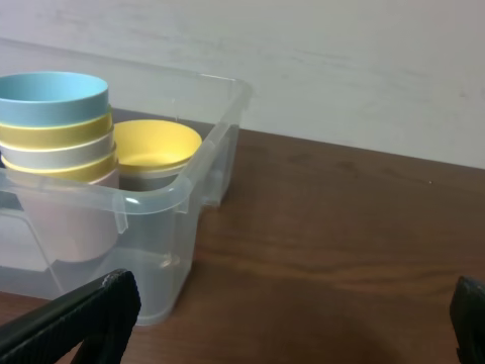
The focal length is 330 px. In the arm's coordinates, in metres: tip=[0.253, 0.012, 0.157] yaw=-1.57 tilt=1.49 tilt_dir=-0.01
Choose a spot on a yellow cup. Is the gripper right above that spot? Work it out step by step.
Yellow cup: pixel (58, 137)
Spot straight below the gripper: below the picture
Error right in the picture ≈ -0.153 m
Error up in the picture ≈ 0.135 m
Picture right, in the arm's axes = (cos(yaw), sin(yaw)) = (cos(-1.57), sin(-1.57)) = (0.001, -1.000)
Picture up, in the arm's axes = (-sin(yaw), cos(yaw)) = (1.000, 0.001)
Move = error right × picture right + error up × picture up = -0.153 × (0.001, -1.000) + 0.135 × (1.000, 0.001) = (0.135, 0.153) m
Target = tip + move = (0.253, 0.012) + (0.135, 0.153) = (0.388, 0.165) m
Length of the move = √(0.135² + 0.153²) = 0.204 m
Lined up (within 0.02 m)? 0.204 ≥ 0.02, so no
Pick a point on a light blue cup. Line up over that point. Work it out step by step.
Light blue cup: pixel (40, 106)
Spot straight below the gripper: below the picture
Error right in the picture ≈ -0.156 m
Error up in the picture ≈ 0.131 m
Picture right, in the arm's axes = (cos(yaw), sin(yaw)) = (cos(-1.57), sin(-1.57)) = (0.001, -1.000)
Picture up, in the arm's axes = (-sin(yaw), cos(yaw)) = (1.000, 0.001)
Move = error right × picture right + error up × picture up = -0.156 × (0.001, -1.000) + 0.131 × (1.000, 0.001) = (0.131, 0.156) m
Target = tip + move = (0.253, 0.012) + (0.131, 0.156) = (0.384, 0.168) m
Length of the move = √(0.131² + 0.156²) = 0.204 m
Already lined up (within 0.02 m)? 0.204 ≥ 0.02, so no
